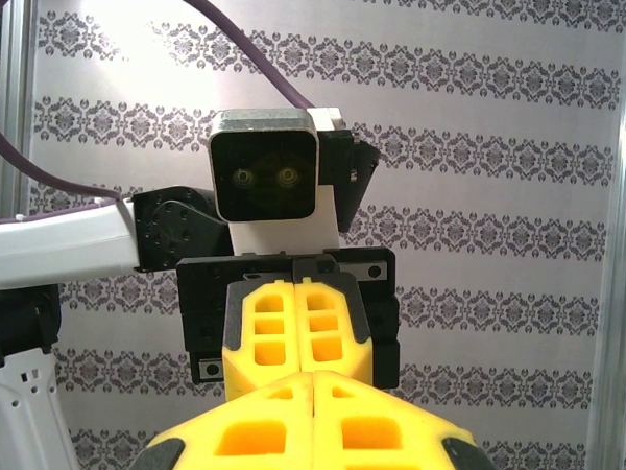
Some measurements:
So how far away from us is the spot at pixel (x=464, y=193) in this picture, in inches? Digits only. 27.9
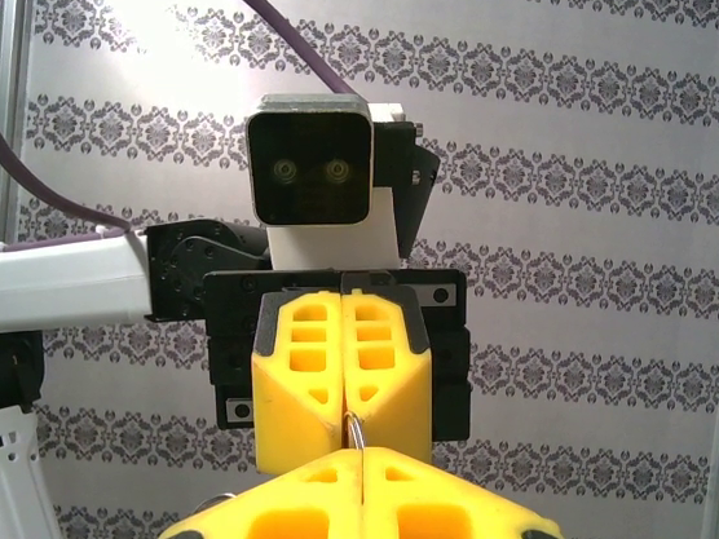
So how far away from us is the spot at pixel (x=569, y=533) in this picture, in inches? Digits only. 28.1
